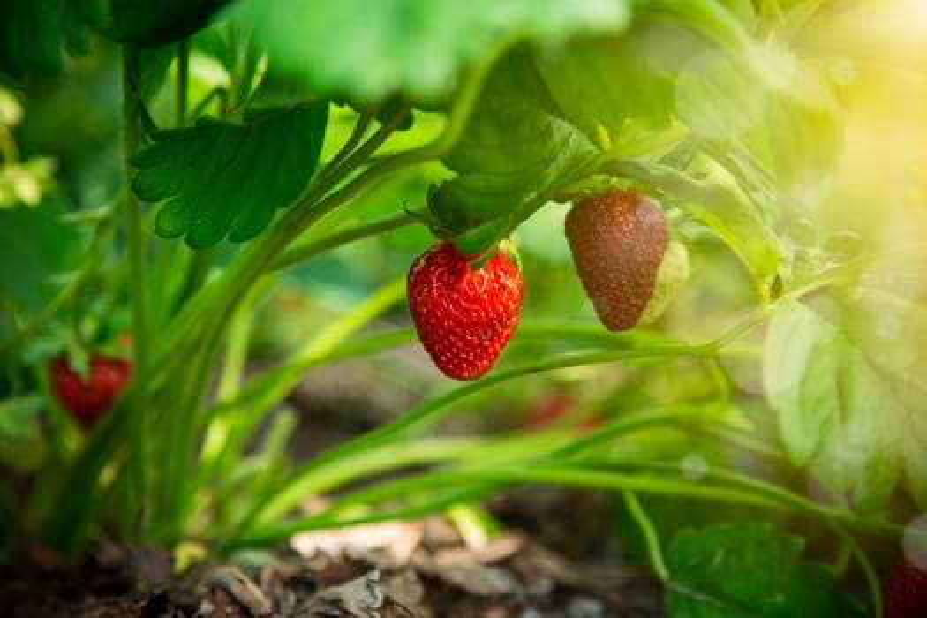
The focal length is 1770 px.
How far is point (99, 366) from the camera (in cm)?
61.3
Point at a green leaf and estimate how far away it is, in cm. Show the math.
Pixel: (507, 158)
Edges: (461, 249), (542, 85)
Size in pixels = sqrt((542 - 461)^2 + (249 - 85)^2) = 183 px
Physical size ≈ 4.3 cm
Depth = focal length * physical size / size in pixels = 1770 * 4.3 / 183 = 41.6 cm
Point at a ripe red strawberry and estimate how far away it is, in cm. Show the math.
Pixel: (463, 308)
Edges: (452, 242), (474, 378)
Size in pixels = sqrt((474 - 452)^2 + (378 - 242)^2) = 138 px
Physical size ≈ 3.6 cm
Depth = focal length * physical size / size in pixels = 1770 * 3.6 / 138 = 46.2 cm
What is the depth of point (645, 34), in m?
0.40
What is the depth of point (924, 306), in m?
0.49
